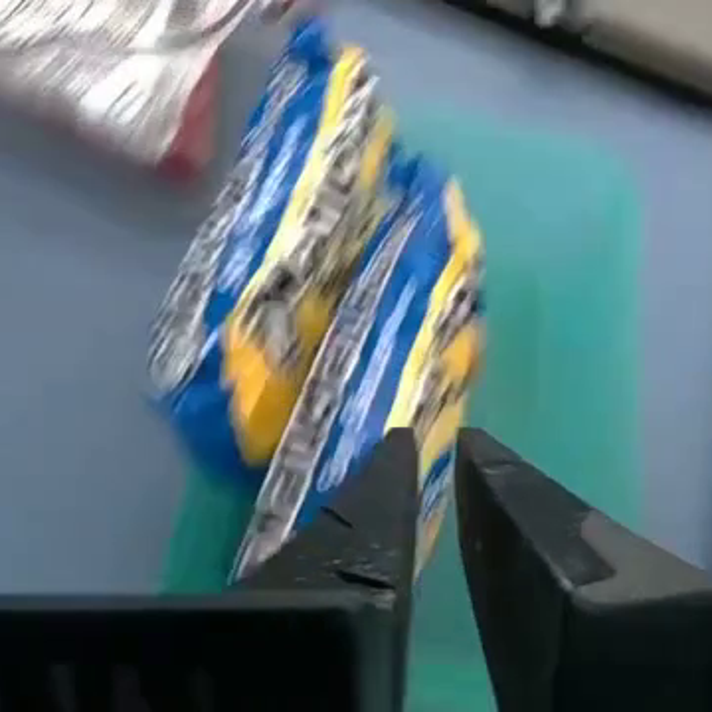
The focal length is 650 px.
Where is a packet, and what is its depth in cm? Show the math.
Location: (388, 382)
Endpoints: (314, 364), (461, 417)
Span in the image = sqrt((461 - 314)^2 + (417 - 364)^2) = 156 px
Actual span ≈ 3.9 cm
Depth = focal length * actual span / span in the image = 650 * 3.9 / 156 = 16.2 cm
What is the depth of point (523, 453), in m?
0.26
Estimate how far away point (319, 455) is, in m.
0.15
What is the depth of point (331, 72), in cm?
17.5
